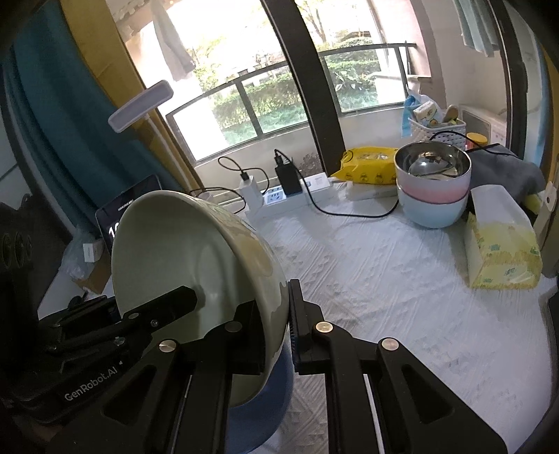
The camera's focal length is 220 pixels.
Query: Point to the pink bowl. Format: JSON
Result: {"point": [433, 192]}
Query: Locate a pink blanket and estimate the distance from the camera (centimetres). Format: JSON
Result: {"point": null, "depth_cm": null}
Query: Compute the depth difference, the spot at pixel <248, 93> minus the white textured tablecloth at pixel <384, 276>. Measure in centimetres. Format: JSON
Result: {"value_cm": 134.9}
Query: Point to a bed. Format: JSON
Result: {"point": null}
Query: How far does the camera sit from the spot at pixel <210, 209>? Measure in centimetres. Format: JSON
Result: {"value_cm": 8.5}
Query: Say the depth of the light blue bowl at pixel <433, 213>. Measure in centimetres. Format: JSON
Result: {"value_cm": 22.5}
Query: Find the distance between the steel bowl and the camera. Measure in centimetres. Format: JSON
Result: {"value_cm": 24.4}
